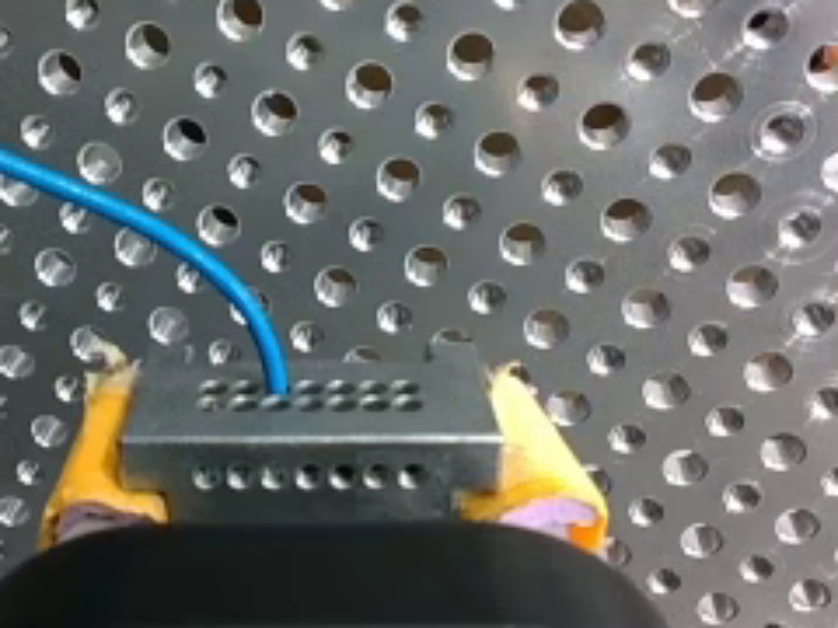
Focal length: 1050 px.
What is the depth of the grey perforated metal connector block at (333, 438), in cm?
10.9
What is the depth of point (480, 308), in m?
0.222
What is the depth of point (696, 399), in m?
0.222
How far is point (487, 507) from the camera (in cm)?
10.9
